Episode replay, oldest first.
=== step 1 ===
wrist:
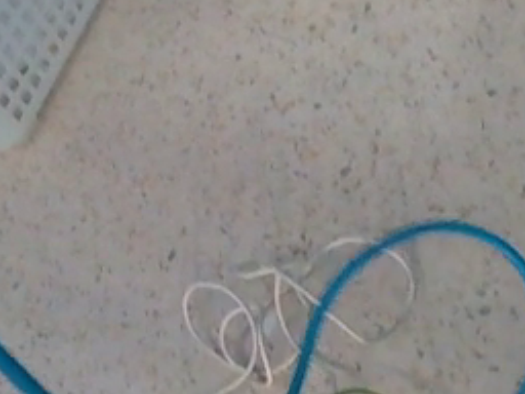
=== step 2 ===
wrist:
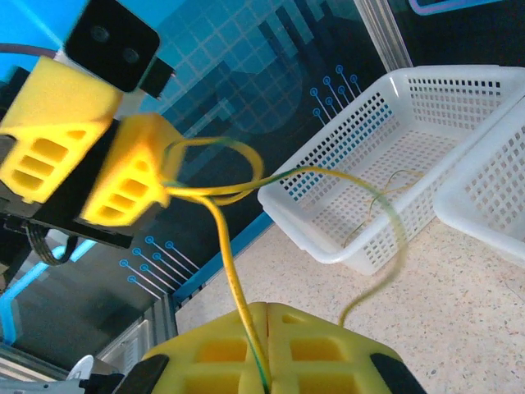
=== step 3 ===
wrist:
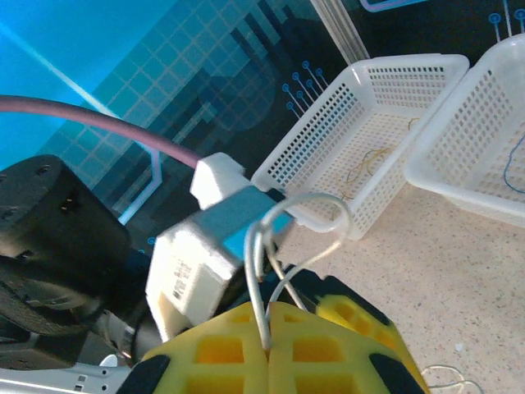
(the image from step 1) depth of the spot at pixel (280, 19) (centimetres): 39.9
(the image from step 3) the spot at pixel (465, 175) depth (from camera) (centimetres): 45.0
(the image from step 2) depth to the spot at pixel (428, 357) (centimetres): 33.5
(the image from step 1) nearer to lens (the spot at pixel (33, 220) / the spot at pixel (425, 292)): spot at pixel (425, 292)
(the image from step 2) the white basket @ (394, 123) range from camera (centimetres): 60.8
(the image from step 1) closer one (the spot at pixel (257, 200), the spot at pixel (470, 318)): spot at pixel (470, 318)
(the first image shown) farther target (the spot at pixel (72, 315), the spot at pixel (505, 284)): spot at pixel (72, 315)
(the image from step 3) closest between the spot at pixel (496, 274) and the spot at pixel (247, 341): spot at pixel (247, 341)
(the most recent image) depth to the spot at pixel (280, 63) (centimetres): 72.2
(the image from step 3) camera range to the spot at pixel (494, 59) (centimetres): 43.6
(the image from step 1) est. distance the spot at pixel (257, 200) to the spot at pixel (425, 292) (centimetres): 9.0
